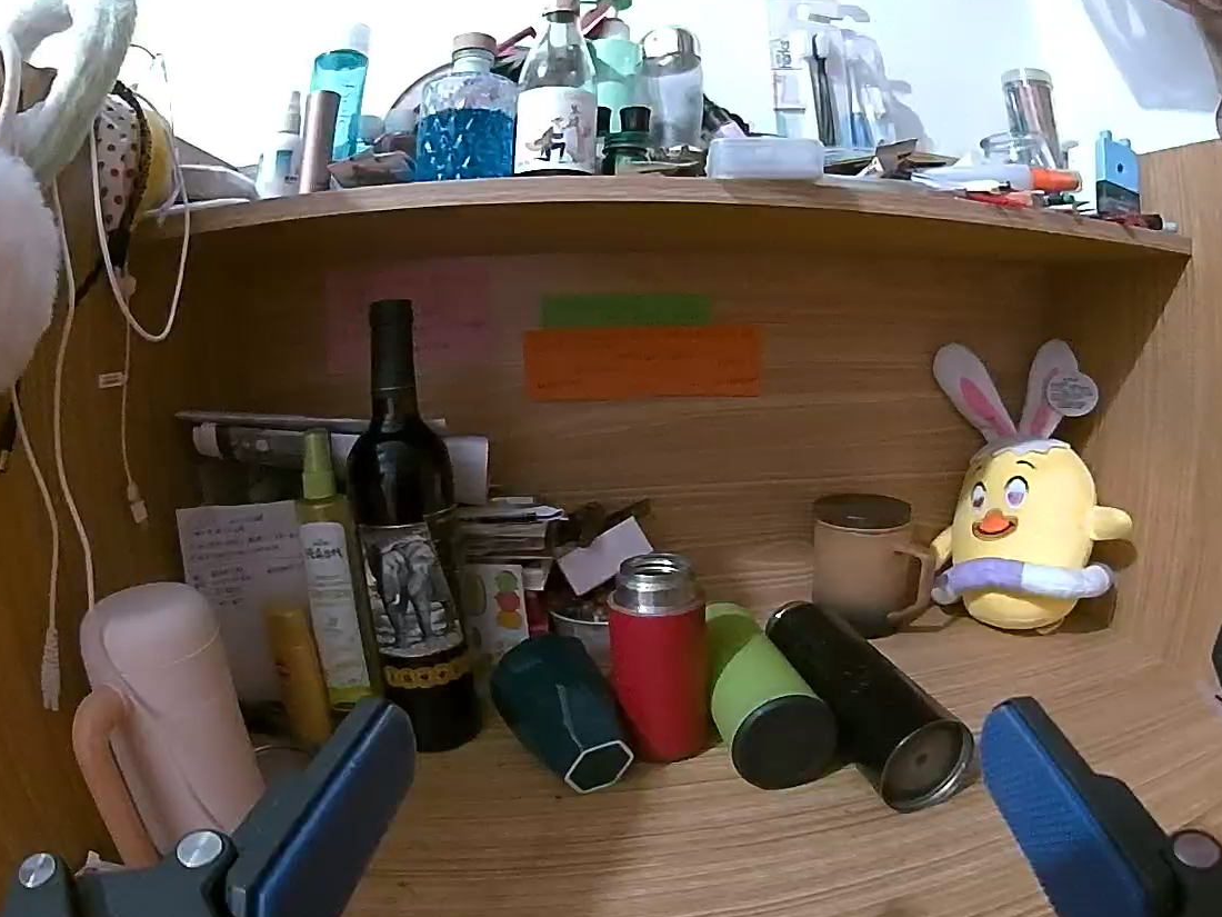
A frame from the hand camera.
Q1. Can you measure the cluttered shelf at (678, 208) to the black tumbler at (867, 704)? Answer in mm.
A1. 317 mm

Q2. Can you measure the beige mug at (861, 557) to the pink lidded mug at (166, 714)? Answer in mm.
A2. 523 mm

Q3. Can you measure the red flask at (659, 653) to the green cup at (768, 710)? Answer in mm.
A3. 75 mm

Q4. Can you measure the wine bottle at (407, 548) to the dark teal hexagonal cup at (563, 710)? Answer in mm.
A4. 137 mm

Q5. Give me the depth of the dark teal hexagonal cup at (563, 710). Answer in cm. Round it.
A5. 39 cm

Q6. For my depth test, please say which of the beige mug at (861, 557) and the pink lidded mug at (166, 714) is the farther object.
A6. the beige mug

